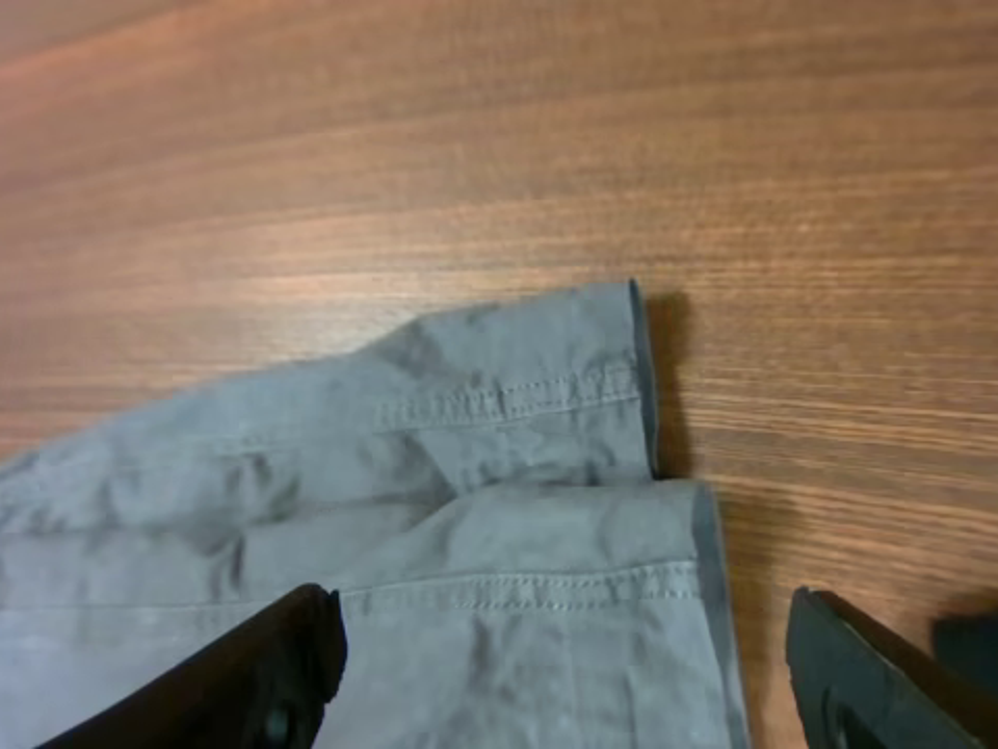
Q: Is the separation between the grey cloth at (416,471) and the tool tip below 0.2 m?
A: yes
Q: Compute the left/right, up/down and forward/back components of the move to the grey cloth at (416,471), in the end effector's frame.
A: left: 0.053 m, down: 0.059 m and forward: 0.129 m
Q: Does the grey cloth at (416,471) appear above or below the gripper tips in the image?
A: above
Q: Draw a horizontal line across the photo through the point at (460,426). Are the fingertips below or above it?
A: below
